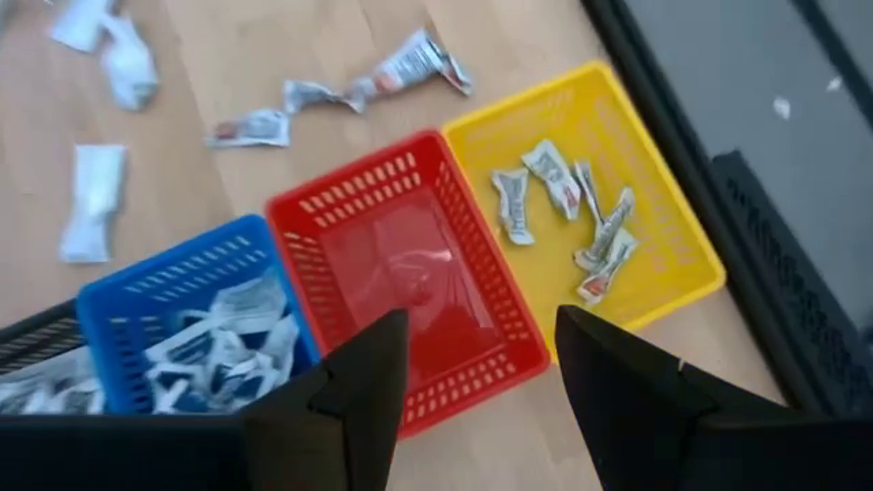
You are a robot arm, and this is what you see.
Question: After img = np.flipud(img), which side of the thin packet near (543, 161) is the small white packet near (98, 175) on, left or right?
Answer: left

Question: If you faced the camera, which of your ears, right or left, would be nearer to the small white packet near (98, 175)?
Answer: right

